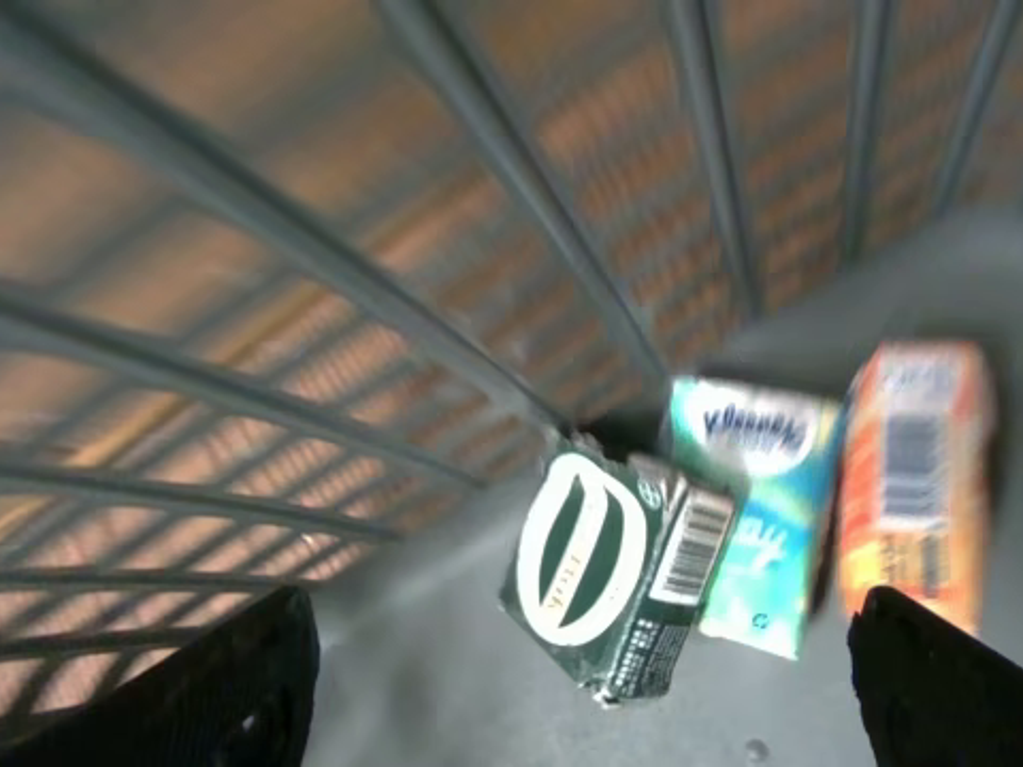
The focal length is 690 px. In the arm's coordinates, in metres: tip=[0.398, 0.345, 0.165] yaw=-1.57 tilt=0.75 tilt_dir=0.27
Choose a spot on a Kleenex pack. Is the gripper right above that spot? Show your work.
Kleenex pack: pixel (755, 437)
Going straight down, the gripper lands at: (651, 602)
Gap right in the picture ~ 0.028 m
Gap up in the picture ~ 0.046 m
Picture right, in the arm's axes = (cos(yaw), sin(yaw)) = (cos(-1.57), sin(-1.57)) = (0.001, -1.000)
Picture up, in the arm's axes = (-sin(yaw), cos(yaw)) = (1.000, 0.001)
Move = gap right * picture right + gap up * picture up = 0.028 * (0.001, -1.000) + 0.046 * (1.000, 0.001) = (0.046, -0.028) m
Goal = tip + move = (0.398, 0.345) + (0.046, -0.028) = (0.444, 0.317) m
Length of the move = sqrt(0.046**2 + (-0.028)**2) = 0.054 m
Lined up (within 0.02 m)? 0.054 >= 0.02, so no
